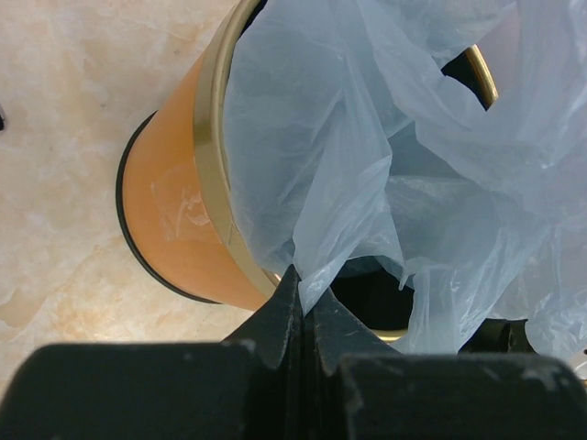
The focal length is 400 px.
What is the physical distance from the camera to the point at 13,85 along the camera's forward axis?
356mm

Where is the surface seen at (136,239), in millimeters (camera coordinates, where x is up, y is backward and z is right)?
(-19, -378, -149)

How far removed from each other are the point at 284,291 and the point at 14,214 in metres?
0.338

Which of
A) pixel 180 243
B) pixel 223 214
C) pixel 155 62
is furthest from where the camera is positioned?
pixel 155 62

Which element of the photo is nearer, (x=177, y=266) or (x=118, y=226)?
(x=177, y=266)

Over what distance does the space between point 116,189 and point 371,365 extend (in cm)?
40.3

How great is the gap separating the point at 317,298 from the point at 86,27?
0.407 meters

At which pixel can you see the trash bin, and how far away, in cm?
[174,212], 24.4 cm

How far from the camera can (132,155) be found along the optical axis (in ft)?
1.209

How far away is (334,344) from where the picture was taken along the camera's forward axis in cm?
7.7

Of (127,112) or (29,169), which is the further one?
(127,112)

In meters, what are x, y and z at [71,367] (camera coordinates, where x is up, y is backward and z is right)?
(-0.012, -0.034, -0.019)

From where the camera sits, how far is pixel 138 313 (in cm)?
39.5

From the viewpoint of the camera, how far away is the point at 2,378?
1.107 feet

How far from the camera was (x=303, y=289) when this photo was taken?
4.56 inches

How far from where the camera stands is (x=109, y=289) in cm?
38.4

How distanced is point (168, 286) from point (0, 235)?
0.150m

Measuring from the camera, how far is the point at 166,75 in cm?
42.5
